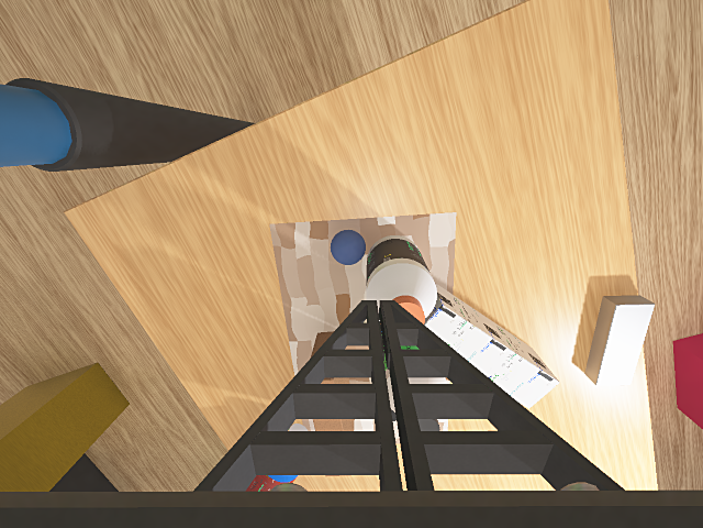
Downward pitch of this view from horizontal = 69 deg
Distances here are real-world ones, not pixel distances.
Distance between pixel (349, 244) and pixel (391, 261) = 6.3 centimeters
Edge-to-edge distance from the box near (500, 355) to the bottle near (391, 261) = 1.8 centimeters
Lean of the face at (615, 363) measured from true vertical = 90 deg
